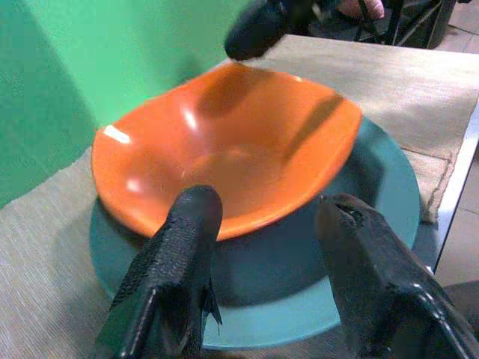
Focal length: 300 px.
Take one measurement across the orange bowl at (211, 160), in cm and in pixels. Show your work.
Actual size ~ 18.8 cm
Endpoints: (108, 209), (343, 98)
Size in pixels = sqrt((343 - 108)**2 + (209 - 98)**2) = 260 px
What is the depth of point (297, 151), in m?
0.255
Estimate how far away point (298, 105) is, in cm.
25.9
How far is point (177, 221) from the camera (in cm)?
7.4
